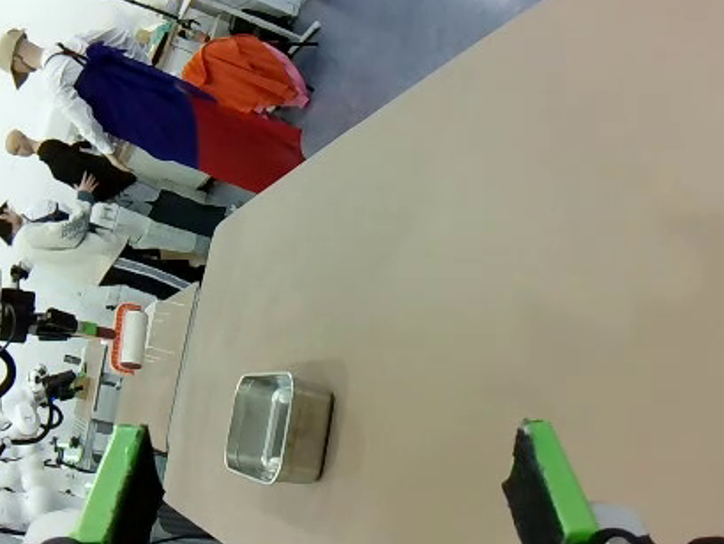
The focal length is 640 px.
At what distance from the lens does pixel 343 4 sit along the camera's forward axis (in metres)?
3.675

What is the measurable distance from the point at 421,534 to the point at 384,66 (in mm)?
2669

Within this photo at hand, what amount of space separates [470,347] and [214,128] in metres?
2.157

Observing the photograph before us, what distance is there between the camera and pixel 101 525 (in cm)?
10.0

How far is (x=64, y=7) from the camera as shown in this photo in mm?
3967

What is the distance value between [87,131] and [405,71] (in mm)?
1365

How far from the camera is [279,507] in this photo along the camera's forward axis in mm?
740

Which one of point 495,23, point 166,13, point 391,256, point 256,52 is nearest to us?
point 391,256

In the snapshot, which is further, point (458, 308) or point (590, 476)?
point (458, 308)

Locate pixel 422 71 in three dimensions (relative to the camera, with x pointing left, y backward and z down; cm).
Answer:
(-25.4, -254.6, -82.7)

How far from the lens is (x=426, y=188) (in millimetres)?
657

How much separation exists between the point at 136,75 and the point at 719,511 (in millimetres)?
2460

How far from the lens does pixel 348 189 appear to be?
82.0cm

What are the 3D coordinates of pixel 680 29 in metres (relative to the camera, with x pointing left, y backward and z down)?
(-0.234, -0.406, -0.178)

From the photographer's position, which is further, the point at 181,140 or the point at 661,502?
the point at 181,140

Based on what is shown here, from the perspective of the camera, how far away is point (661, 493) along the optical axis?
1.089 feet

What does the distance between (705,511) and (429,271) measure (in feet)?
1.177

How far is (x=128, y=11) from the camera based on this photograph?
4072 millimetres

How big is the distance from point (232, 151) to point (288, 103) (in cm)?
118.2

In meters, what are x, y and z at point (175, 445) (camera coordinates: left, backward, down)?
(0.364, -1.186, 0.341)

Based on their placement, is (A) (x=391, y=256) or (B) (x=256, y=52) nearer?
(A) (x=391, y=256)

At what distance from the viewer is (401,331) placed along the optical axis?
2.045 feet

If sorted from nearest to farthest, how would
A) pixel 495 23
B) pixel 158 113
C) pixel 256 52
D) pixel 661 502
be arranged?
1. pixel 661 502
2. pixel 495 23
3. pixel 158 113
4. pixel 256 52
